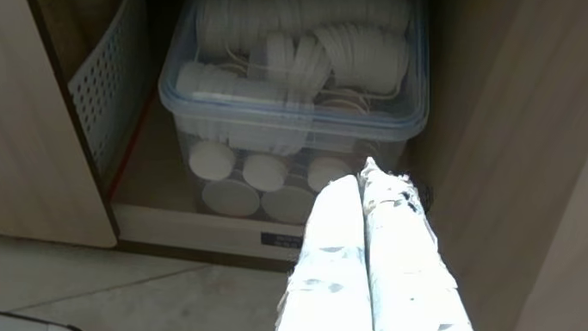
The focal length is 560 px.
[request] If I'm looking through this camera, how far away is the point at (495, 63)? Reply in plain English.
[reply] I'd estimate 482 mm.
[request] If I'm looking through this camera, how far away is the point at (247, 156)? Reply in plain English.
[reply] I'd estimate 690 mm.
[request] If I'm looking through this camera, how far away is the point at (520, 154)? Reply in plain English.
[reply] I'd estimate 412 mm.
